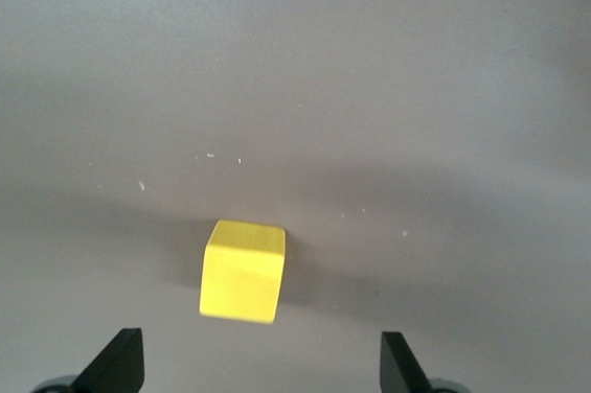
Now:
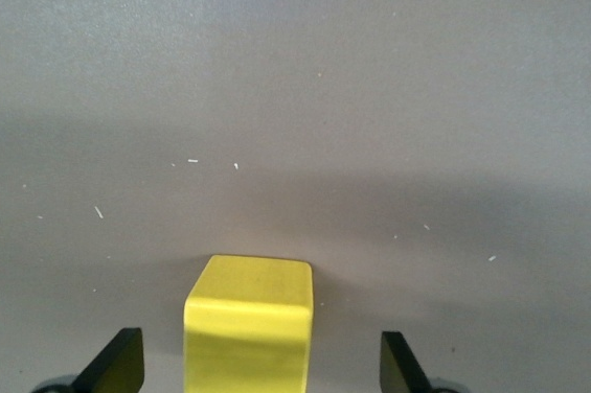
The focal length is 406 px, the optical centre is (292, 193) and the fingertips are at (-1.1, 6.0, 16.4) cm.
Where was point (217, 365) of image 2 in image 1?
[222, 287]
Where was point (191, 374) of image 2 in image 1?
[205, 292]
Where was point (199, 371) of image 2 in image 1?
[210, 291]
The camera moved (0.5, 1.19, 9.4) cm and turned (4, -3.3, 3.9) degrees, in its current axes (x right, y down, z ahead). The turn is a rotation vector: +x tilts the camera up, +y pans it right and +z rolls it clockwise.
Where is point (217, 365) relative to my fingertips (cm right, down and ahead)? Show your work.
In image 1: (222, 287)
Lens distortion: small
Without the rotation = (222, 287) rotated by (-4, 3.3, -3.9) degrees = (252, 320)
Parallax in y = 320 - 365 = -45 px
Pixels from centre = 320 - 193 = 127 px
Depth = (focal length · move down - pixels from centre · move ahead) / parallax = (406 · 1.19 - 127 · 9.4) / (-45) = (483.14 - 1193.8) / (-45) = -710.66 / (-45) = 15.8 cm
Right of the camera = (x - centre x) · depth / focal length = (217 - 292) · 15.8 / 406 = -2.9 cm
Down from the camera = (y - centre y) · depth / focal length = (365 - 193) · 15.8 / 406 = 6.7 cm
From the fingertips = (right, down, depth) - fingertips = (-2.9, 6.7, 15.8) - (-1.1, 6.0, 16.4) = (-1.8, 0.7, -0.6) cm
Between the fingers? yes
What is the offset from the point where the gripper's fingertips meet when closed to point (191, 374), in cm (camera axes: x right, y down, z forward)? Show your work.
In image 1: (205, 292)
Lens distortion: small
Without the rotation = (205, 292) rotated by (-4, 3.3, -3.9) degrees = (236, 326)
Parallax in y = 326 - 374 = -48 px
Pixels from centre = 326 - 193 = 133 px
Depth = (focal length · move down - pixels from centre · move ahead) / parallax = (406 · 1.19 - 133 · 9.4) / (-48) = (483.14 - 1250.2) / (-48) = -767.06 / (-48) = 16.0 cm
Right of the camera = (x - centre x) · depth / focal length = (191 - 292) · 16.0 / 406 = -4.0 cm
Down from the camera = (y - centre y) · depth / focal length = (374 - 193) · 16.0 / 406 = 7.1 cm
From the fingertips = (right, down, depth) - fingertips = (-4.0, 7.1, 16.0) - (-1.1, 6.0, 16.4) = (-2.9, 1.1, -0.4) cm
Between the fingers? maybe
